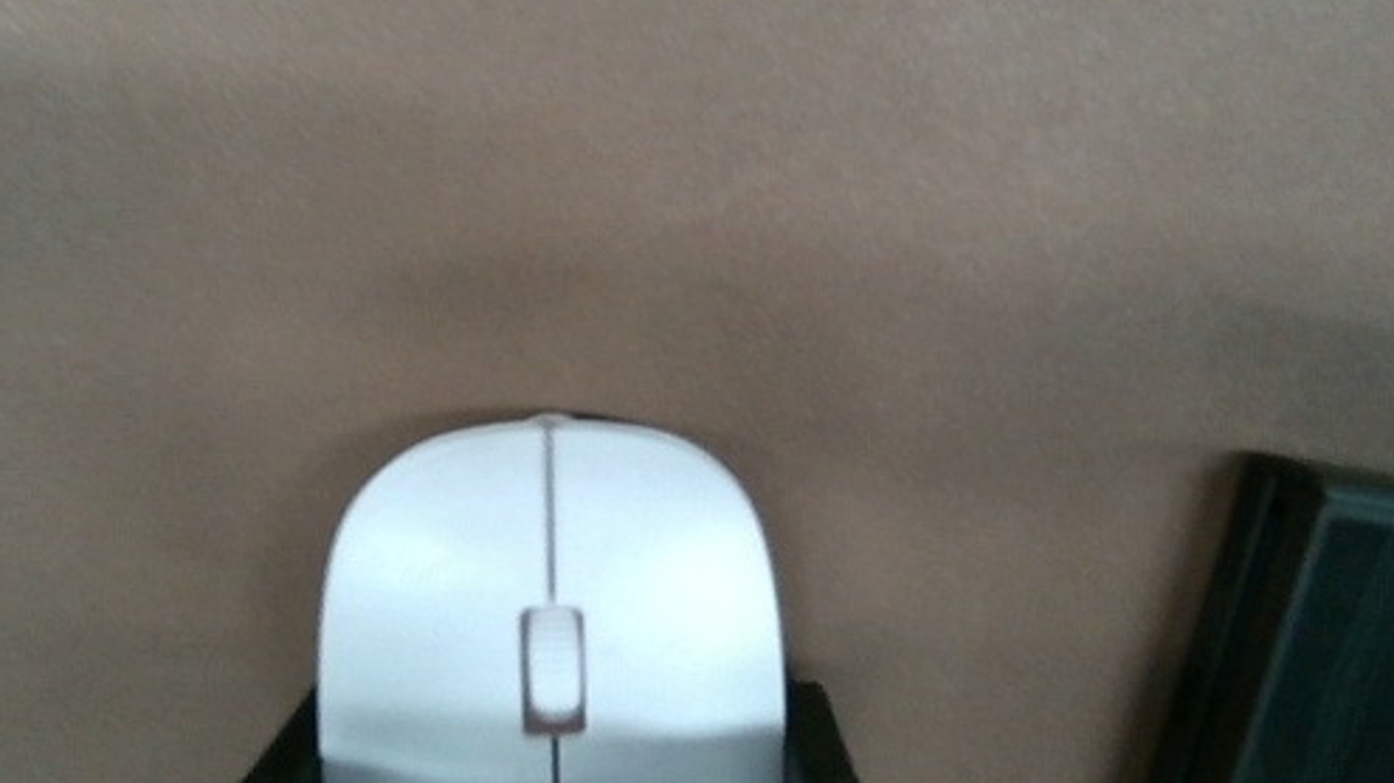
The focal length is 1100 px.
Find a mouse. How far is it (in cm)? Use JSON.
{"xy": [550, 688], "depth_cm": 13.4}
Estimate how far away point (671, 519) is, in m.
0.136
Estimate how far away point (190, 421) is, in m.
0.137
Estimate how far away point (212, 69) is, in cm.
12.9
